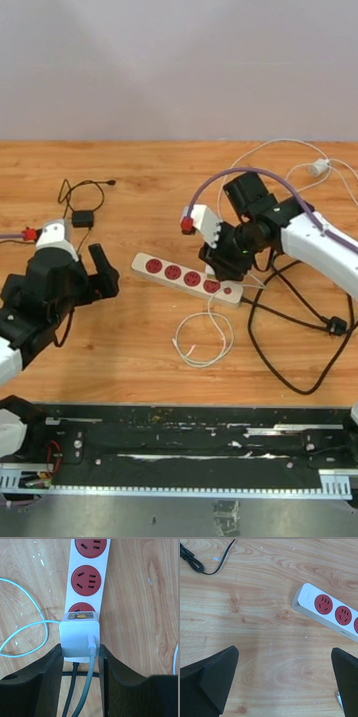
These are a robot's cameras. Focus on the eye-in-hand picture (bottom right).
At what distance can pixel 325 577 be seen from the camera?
0.320 metres

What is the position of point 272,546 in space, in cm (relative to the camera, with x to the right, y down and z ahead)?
(0.7, -15.2, 30.1)

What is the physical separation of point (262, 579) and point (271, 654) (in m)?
0.133

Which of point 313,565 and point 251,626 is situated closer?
point 251,626

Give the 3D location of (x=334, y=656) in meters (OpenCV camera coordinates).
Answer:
(0.058, 0.025, 0.136)

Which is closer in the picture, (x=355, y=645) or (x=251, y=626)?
(x=251, y=626)

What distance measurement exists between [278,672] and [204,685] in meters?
0.192

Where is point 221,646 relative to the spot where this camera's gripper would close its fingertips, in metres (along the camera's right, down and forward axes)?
(-0.089, 0.009, 0.110)

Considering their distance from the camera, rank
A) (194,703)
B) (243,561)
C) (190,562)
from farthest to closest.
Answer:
(243,561) → (190,562) → (194,703)

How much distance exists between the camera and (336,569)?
328mm

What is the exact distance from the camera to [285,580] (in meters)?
0.298

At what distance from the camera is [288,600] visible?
29.4 centimetres

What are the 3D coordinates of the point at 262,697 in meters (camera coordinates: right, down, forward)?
(-0.009, 0.114, 0.261)

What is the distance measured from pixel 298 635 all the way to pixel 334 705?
0.148 m

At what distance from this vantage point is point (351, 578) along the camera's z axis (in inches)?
13.16

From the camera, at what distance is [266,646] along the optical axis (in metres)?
0.274

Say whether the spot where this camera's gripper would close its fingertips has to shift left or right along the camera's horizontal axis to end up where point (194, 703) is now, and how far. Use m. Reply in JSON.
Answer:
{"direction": "left", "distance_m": 0.052}

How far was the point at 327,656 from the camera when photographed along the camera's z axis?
29.6cm

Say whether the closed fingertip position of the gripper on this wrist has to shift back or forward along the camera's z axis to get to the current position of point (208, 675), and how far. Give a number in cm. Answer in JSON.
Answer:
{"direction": "back", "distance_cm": 5.2}

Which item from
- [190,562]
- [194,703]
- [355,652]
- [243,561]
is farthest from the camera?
[355,652]

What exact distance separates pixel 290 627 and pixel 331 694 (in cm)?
14.9

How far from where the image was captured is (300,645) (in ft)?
0.943

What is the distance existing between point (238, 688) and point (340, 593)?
268mm

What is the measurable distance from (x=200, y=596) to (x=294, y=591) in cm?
16.0

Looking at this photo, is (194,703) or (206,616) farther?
(206,616)

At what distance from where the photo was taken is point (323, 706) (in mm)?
281

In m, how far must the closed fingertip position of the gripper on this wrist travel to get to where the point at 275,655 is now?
0.130
